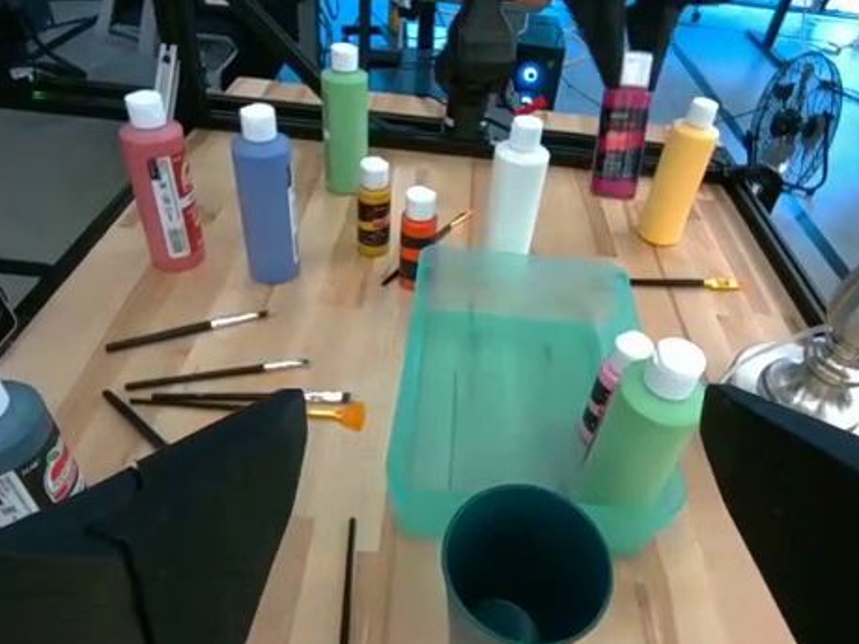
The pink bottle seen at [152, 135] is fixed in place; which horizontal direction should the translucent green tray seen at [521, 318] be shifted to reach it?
left
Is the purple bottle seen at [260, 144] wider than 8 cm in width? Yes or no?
no
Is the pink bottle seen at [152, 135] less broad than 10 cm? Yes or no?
yes
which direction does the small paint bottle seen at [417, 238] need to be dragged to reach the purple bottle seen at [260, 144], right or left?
left
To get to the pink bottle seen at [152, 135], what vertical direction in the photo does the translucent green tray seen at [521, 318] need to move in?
up
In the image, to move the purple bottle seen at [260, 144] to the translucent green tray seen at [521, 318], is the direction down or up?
down
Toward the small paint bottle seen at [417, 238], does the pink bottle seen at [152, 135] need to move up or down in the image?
down
